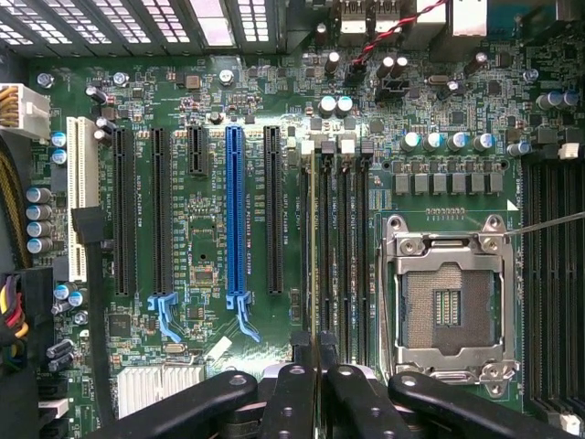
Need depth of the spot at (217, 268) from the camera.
0.200 m
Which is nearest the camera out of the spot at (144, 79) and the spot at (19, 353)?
the spot at (19, 353)
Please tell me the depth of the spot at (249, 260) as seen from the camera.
0.200 m
